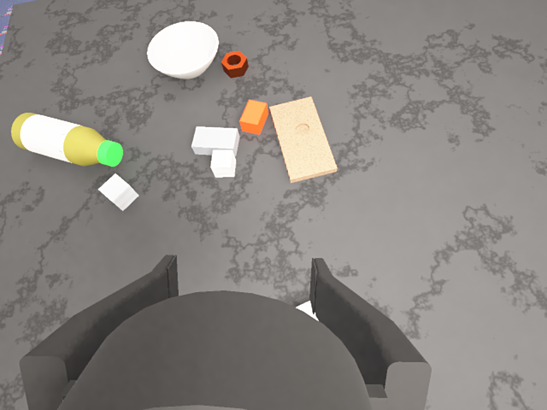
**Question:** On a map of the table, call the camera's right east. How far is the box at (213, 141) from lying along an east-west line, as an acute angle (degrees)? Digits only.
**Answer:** 7

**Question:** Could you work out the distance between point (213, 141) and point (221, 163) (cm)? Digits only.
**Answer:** 3.9

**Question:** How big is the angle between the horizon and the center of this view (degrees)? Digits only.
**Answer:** 64

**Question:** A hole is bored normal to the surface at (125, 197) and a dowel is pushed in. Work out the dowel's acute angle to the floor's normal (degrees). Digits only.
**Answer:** 90

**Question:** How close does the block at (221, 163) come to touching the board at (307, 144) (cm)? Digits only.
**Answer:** 5.9

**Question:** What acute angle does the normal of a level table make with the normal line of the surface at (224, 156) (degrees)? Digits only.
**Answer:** 0

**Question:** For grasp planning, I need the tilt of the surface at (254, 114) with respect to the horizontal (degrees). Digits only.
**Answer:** 0

